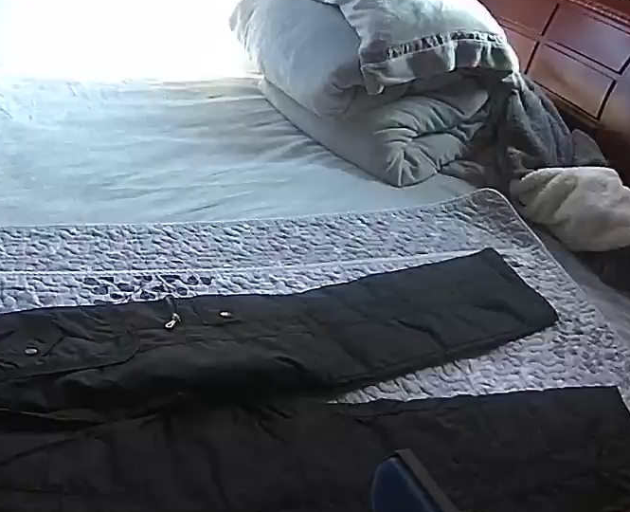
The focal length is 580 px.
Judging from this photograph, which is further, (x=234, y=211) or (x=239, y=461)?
(x=234, y=211)

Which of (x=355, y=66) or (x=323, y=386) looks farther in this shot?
(x=355, y=66)

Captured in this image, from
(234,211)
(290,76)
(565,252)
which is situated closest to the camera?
(234,211)

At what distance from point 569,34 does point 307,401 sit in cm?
152.7

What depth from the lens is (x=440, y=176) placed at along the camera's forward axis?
4.492 ft

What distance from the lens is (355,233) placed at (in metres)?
1.077

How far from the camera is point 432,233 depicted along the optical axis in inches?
44.35

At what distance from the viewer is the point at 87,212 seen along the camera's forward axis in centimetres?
97.3

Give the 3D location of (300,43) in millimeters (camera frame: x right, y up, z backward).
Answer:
(-13, 523, -1383)

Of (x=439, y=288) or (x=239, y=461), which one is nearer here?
(x=239, y=461)

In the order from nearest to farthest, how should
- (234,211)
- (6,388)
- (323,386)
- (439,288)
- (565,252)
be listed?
(6,388)
(323,386)
(439,288)
(234,211)
(565,252)

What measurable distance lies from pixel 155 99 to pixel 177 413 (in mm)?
1131

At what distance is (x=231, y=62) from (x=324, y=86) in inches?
46.35

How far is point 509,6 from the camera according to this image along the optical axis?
1844 millimetres

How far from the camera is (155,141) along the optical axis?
1285 millimetres

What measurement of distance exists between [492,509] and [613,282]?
0.745 metres

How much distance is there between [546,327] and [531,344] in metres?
0.074

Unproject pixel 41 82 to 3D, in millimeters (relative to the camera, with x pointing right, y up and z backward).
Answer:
(-751, 509, -1470)

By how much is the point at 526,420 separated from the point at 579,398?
0.132m

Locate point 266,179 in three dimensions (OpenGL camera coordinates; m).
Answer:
(-0.099, 0.160, -1.217)

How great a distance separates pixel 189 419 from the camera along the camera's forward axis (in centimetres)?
59.5

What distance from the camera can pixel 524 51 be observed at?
1.775m

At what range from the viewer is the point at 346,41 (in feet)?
4.248
